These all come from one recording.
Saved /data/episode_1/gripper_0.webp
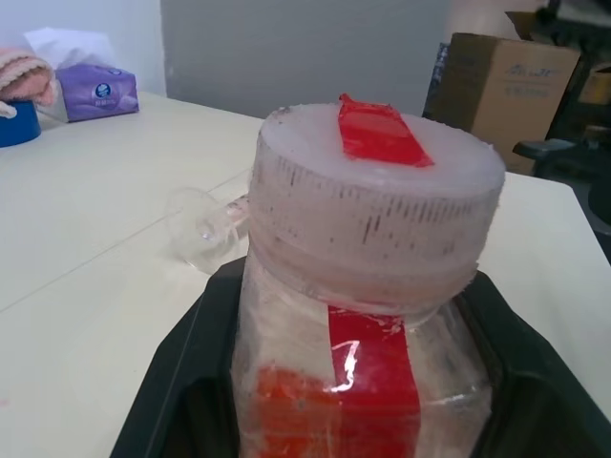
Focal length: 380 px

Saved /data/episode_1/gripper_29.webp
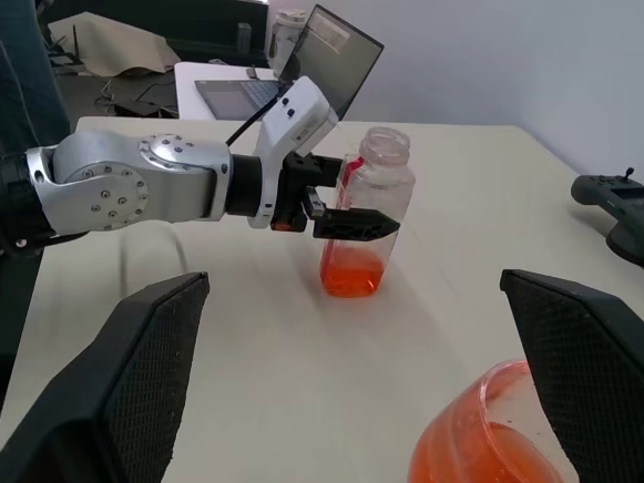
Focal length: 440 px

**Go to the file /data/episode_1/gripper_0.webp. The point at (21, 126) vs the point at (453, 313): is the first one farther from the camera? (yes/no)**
yes

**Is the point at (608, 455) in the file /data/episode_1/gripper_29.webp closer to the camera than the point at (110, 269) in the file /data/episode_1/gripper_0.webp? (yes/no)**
yes

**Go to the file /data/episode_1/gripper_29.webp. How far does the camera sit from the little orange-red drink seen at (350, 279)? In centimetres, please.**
40.0

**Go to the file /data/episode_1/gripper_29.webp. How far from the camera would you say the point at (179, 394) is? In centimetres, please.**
8.2

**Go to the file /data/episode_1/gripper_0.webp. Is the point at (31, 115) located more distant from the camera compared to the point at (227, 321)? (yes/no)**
yes

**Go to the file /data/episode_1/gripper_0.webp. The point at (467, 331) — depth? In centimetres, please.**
6.6

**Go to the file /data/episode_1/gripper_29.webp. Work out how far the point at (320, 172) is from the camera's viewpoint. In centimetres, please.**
35.7

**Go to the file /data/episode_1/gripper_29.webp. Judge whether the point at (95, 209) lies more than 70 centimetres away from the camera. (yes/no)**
no

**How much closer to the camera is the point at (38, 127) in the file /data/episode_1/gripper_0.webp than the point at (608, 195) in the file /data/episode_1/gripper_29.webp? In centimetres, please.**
7.9

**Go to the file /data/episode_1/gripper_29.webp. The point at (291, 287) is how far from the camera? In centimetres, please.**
40.9

